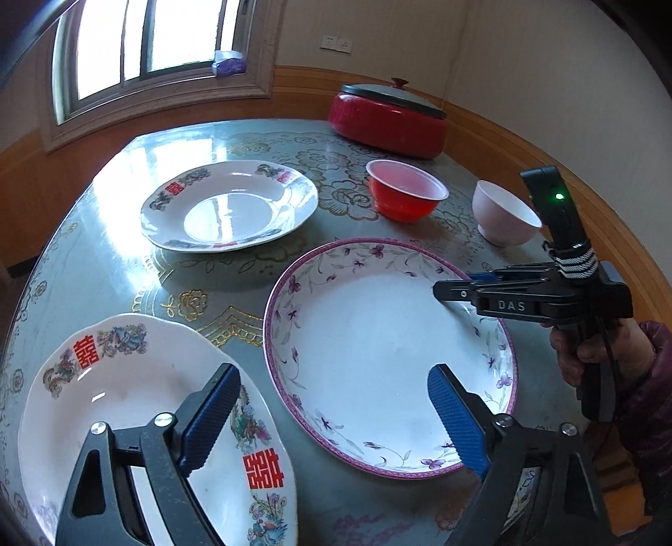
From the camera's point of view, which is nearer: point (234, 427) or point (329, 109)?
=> point (234, 427)
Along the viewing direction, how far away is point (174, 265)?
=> roughly 22.0 centimeters
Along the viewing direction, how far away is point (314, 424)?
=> roughly 13.7 centimeters
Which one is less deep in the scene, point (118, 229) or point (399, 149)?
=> point (118, 229)
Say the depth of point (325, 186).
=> roughly 36.7 centimeters
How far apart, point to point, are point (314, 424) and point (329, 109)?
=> roughly 149.2 centimeters
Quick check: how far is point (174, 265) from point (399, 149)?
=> roughly 54.2 centimeters
